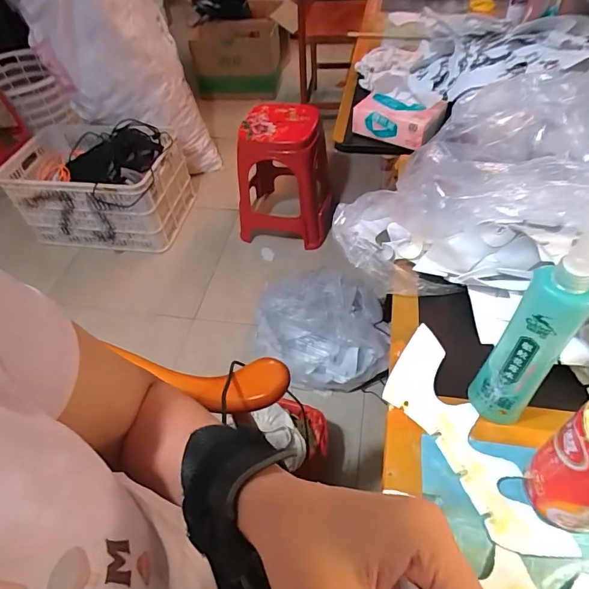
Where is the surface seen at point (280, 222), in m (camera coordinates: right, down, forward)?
(-0.053, -0.272, 1.573)

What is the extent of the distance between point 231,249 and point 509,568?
1468 mm

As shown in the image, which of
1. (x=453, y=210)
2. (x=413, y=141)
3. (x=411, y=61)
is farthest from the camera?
(x=411, y=61)

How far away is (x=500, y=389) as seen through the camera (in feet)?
1.213

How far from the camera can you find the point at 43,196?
4.407 feet

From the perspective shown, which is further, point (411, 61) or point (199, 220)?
point (199, 220)

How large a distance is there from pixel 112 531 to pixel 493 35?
85.7 centimetres

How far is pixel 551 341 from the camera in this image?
0.306 meters

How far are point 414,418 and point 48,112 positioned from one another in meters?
2.033

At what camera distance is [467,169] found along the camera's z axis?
461mm

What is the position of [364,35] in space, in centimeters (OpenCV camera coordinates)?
(17.1, -63.2, 102.1)

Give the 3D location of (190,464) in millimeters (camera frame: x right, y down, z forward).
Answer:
(-67, 109, 270)

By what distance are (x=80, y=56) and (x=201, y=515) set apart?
146.3 cm

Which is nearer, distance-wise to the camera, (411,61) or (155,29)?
(411,61)

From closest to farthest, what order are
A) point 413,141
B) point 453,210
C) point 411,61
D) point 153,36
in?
point 453,210, point 413,141, point 411,61, point 153,36

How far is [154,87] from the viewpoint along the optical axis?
144.9 centimetres

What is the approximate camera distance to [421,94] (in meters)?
0.686

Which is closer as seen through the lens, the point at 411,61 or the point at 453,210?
the point at 453,210

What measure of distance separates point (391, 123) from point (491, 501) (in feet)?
1.884

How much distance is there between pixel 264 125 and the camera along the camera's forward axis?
1.335 metres

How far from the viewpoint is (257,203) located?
1.790 meters

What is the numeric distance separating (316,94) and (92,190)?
140.5 centimetres

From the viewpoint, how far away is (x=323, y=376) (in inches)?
47.53
